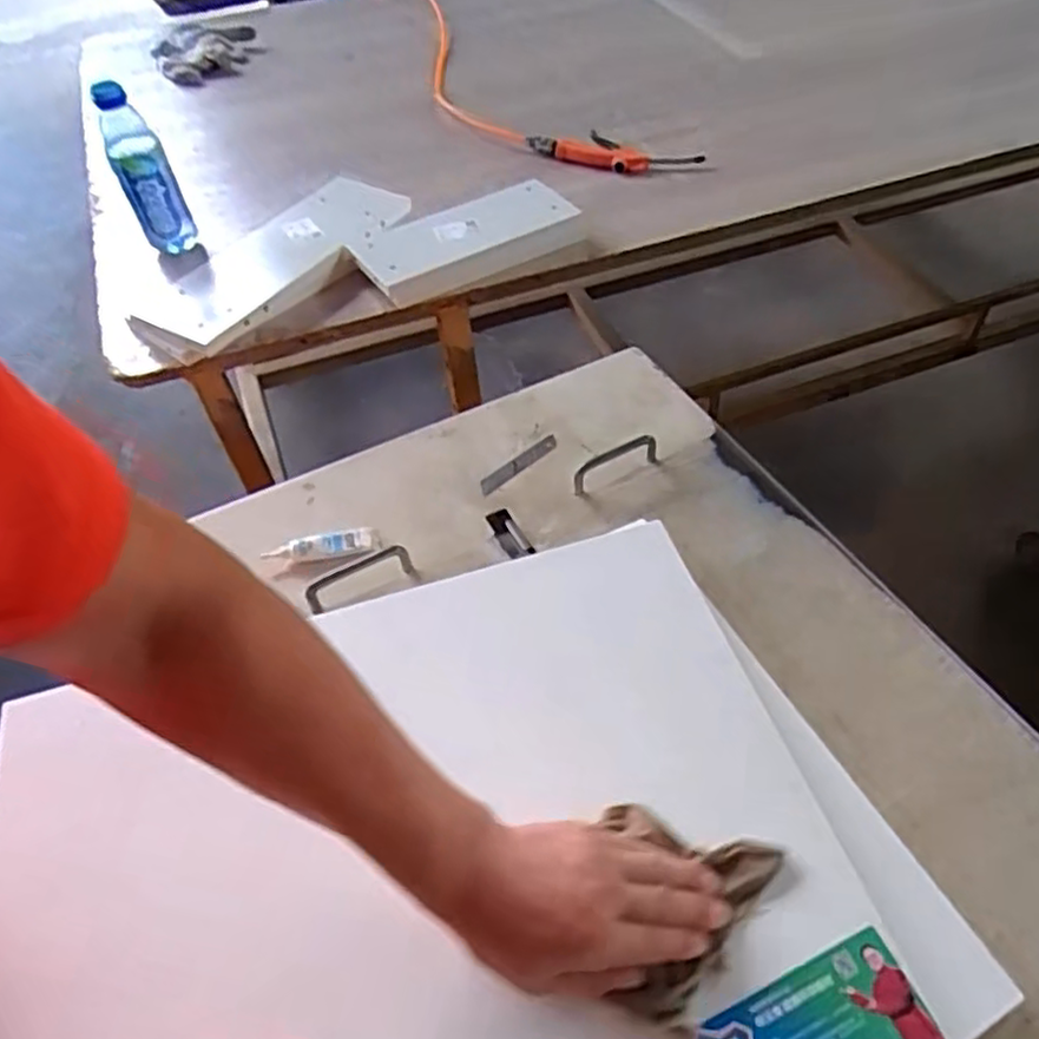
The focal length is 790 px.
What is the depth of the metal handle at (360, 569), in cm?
70.7
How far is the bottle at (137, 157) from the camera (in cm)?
102.9
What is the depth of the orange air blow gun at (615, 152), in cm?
123.4
